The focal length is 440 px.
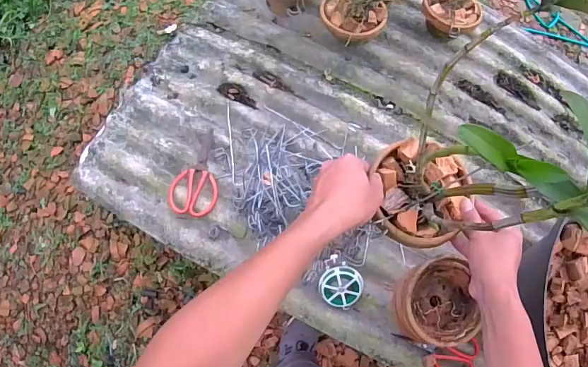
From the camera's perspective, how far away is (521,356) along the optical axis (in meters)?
0.385

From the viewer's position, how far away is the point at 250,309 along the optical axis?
390 millimetres

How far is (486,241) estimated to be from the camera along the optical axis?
1.542ft

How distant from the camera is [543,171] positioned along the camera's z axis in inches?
12.88

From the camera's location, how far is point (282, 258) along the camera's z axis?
417mm

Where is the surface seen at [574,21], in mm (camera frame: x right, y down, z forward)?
(1283, -842, 1658)

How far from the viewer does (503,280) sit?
437 mm

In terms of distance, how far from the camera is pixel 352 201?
46.8 cm

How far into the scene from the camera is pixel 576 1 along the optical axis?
285 millimetres

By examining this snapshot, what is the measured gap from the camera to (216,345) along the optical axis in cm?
35.9
